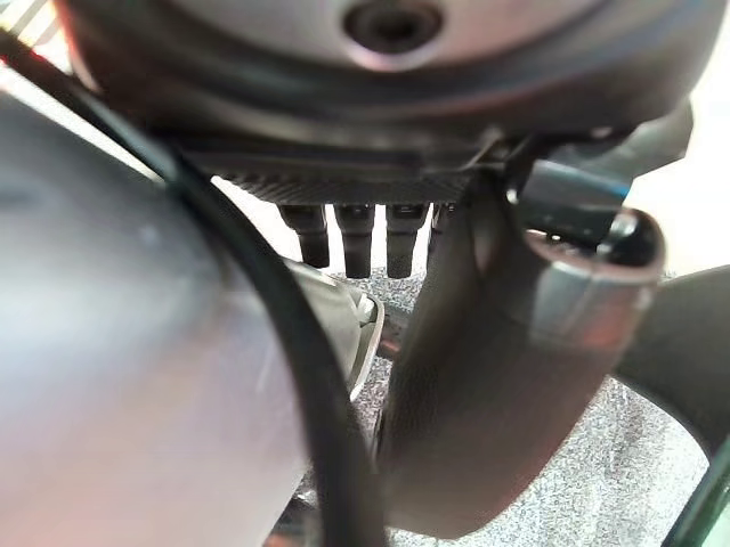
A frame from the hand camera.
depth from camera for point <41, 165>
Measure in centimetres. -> I'd estimate 4.4 cm.
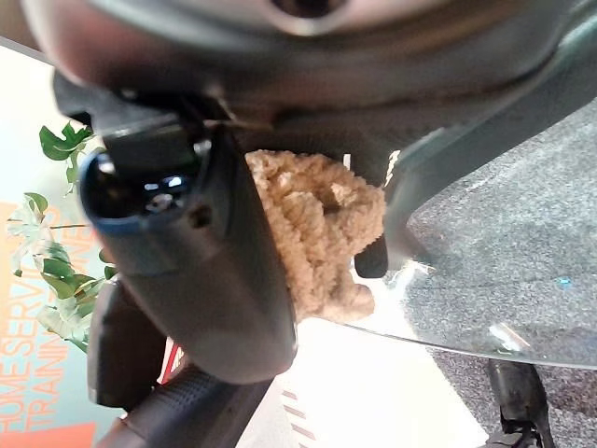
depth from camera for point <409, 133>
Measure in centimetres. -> I'd estimate 6.1 cm.
